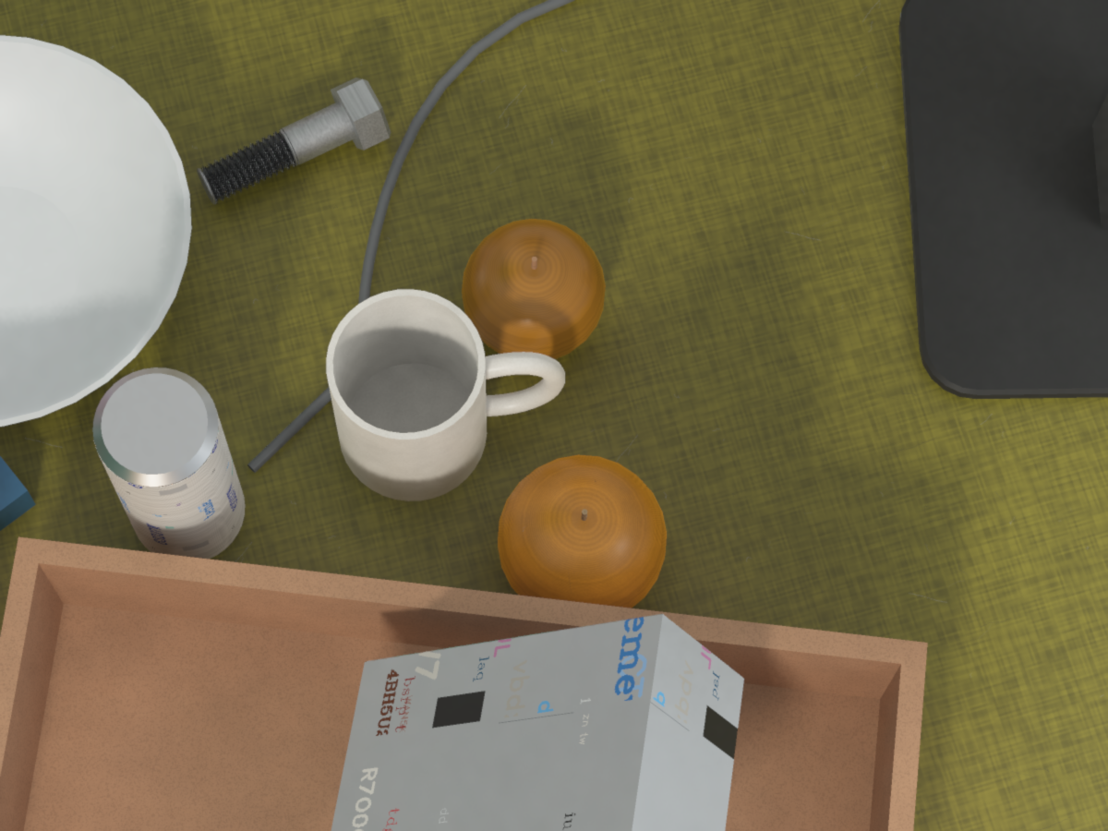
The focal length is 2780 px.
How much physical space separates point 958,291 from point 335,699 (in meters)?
0.354

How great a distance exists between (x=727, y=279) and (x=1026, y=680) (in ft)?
0.782

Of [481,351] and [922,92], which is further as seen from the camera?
[922,92]

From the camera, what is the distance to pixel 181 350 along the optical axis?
4.347 feet

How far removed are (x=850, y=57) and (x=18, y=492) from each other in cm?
45.9

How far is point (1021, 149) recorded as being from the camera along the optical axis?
1.353 metres

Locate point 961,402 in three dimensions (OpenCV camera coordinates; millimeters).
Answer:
(194, -6, 1323)

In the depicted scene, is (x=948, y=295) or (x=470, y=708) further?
(x=948, y=295)

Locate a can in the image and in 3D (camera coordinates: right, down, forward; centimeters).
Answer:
[170,463], at (-16.1, 2.0, 116.8)

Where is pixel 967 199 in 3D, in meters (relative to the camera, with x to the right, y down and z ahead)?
(0.200, -0.104, 1.345)

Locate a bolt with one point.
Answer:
[302,140]

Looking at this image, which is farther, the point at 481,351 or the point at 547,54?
the point at 547,54

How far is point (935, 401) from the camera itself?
52.09 inches

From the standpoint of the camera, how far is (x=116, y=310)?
1317 mm

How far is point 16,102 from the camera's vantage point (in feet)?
4.395

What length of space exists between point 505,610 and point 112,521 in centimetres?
20.8

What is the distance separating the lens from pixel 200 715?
4.159ft

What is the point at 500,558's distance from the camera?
1254 mm

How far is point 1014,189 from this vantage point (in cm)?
134.7
